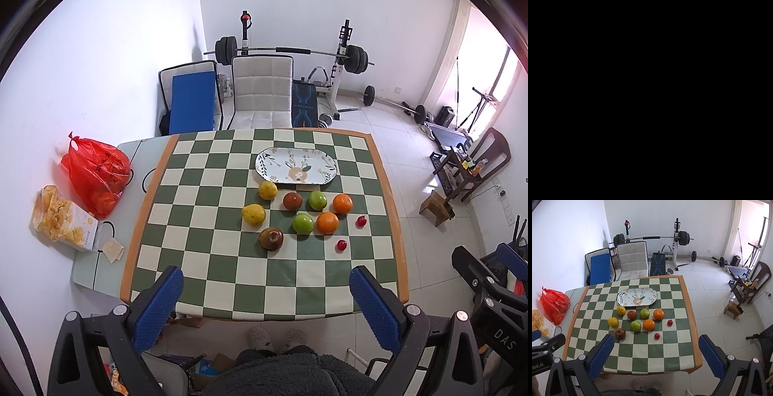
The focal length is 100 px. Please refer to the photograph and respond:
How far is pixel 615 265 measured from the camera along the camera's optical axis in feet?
7.50

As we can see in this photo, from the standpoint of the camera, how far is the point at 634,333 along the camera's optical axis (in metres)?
0.55

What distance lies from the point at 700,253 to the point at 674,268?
3.335 feet

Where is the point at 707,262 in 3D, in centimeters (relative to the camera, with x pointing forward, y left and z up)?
(243.8, -150.1, 99.4)

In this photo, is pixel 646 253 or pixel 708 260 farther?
pixel 708 260

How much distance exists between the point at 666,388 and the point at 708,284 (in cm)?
192.3

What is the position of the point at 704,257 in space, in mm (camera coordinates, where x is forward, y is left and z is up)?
(2488, -1456, 1174)

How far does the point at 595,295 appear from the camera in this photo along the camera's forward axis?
29.96 inches

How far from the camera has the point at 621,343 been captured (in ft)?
1.68

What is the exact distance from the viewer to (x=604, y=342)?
0.309 feet

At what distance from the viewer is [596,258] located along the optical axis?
1199 mm

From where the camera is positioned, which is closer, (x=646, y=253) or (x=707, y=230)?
(x=646, y=253)

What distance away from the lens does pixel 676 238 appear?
183.1 centimetres

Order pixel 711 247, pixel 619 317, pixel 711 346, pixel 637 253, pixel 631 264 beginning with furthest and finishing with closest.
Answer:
pixel 711 247 > pixel 631 264 > pixel 637 253 > pixel 619 317 > pixel 711 346

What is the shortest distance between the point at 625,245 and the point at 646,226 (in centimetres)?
115.7

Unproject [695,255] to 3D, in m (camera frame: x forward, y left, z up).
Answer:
(2.257, -1.044, 1.058)

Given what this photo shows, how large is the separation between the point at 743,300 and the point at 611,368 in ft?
7.01

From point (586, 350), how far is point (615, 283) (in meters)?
0.58

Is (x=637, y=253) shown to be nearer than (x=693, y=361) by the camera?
No

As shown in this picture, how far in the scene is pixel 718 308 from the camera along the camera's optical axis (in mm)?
1480

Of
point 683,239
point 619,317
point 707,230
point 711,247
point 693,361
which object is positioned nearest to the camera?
point 693,361

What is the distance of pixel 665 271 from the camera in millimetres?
1869

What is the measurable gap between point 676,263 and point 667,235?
0.73m
